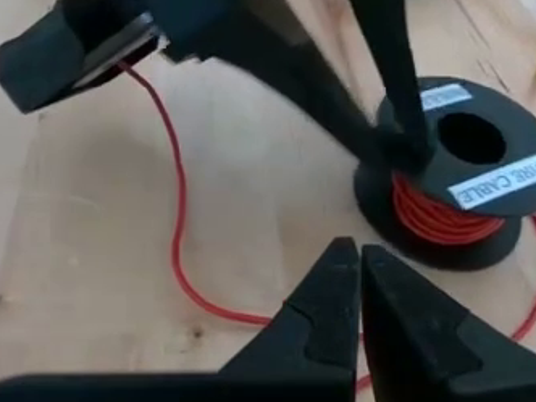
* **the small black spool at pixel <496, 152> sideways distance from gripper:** Right: 5.6 centimeters
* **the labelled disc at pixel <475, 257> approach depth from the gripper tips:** 6.8 centimeters
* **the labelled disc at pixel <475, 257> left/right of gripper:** Right
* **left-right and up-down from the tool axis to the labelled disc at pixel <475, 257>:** Right: 4.8 centimeters, down: 3.7 centimeters
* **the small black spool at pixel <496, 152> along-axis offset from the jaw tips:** 8.1 centimeters
